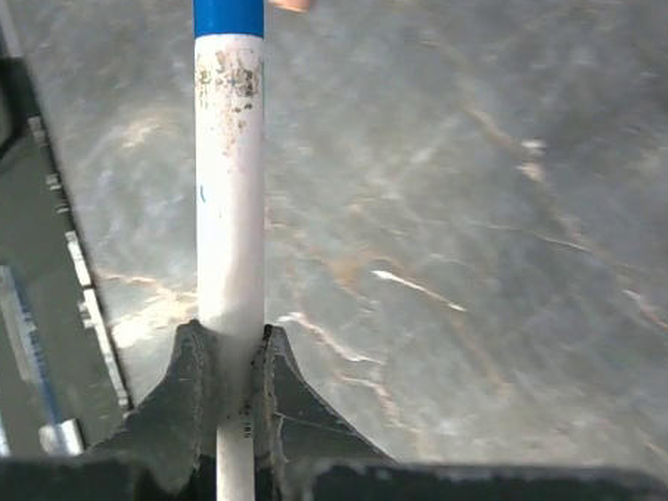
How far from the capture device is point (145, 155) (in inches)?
11.41

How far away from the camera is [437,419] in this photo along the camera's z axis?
0.733ft

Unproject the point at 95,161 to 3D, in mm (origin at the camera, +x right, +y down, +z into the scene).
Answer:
(-120, -45, 308)

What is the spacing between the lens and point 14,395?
0.35m

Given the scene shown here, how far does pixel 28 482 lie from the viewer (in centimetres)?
3.1

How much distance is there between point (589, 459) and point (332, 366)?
0.09 meters

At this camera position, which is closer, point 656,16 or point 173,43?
point 656,16

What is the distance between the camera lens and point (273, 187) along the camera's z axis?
25.4 centimetres

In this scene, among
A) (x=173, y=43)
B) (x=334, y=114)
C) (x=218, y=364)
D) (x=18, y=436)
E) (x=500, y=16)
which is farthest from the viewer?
(x=18, y=436)

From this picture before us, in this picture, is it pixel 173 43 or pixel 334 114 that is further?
pixel 173 43

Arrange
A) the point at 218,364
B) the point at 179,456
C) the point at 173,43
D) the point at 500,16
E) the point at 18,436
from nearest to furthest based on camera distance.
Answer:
the point at 179,456 → the point at 218,364 → the point at 500,16 → the point at 173,43 → the point at 18,436

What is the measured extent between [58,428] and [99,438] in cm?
3.4

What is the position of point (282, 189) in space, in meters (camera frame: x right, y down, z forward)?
(-0.021, -0.024, 0.252)

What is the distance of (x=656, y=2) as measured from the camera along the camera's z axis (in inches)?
7.35

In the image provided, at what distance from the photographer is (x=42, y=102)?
1.077 ft

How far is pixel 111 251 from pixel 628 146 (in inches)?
8.87

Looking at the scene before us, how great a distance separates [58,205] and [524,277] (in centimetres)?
23.6

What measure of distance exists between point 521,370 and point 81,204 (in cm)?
22.5

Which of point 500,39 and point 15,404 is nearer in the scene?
point 500,39

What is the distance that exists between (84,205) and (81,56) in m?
0.07

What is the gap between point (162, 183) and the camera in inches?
11.21

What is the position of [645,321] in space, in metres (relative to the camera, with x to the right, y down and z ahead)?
(0.086, 0.020, 0.191)

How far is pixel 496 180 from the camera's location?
0.690 feet
